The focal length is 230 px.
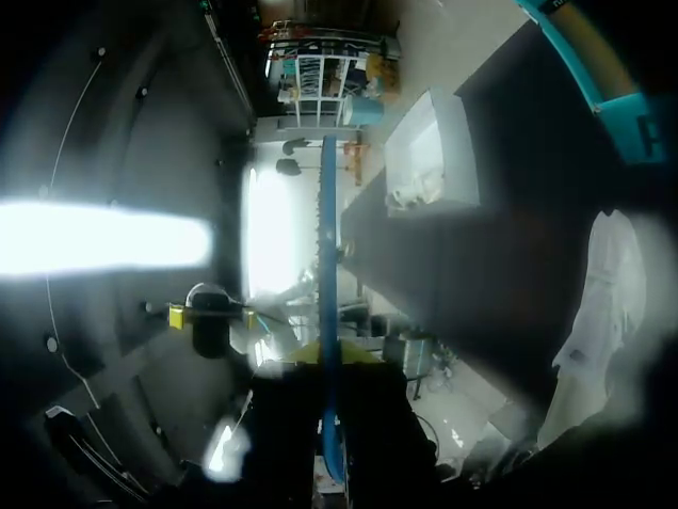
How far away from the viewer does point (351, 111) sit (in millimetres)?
3082

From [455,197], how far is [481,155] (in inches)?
5.02

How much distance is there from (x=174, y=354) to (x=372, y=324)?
2968 millimetres

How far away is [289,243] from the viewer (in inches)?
187.14

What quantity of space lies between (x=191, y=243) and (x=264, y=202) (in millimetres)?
1873

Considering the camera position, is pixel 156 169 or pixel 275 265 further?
pixel 275 265

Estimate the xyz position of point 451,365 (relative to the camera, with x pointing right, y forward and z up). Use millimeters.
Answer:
(963, 1574, -934)

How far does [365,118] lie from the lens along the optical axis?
327.7cm

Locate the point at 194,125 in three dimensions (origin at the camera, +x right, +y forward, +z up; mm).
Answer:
(-2498, 2858, 2276)

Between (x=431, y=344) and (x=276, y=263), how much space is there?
3723 millimetres

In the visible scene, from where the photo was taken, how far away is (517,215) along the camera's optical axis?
0.31 m

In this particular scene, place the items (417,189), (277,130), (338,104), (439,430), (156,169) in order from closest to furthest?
(417,189) → (439,430) → (156,169) → (338,104) → (277,130)

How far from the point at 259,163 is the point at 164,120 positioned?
104.29 inches

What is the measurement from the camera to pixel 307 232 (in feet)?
15.61

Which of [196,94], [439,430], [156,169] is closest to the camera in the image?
[439,430]

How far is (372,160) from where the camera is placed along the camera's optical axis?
4002 millimetres

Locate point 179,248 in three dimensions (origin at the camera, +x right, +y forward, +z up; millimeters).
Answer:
(-2602, 3023, 116)

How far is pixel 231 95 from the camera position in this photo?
10.943ft

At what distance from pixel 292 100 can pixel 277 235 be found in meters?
2.80

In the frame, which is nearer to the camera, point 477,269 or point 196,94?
point 477,269

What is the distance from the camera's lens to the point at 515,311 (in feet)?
1.03

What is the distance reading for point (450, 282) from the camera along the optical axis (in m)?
0.56

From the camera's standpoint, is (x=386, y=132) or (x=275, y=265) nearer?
(x=386, y=132)
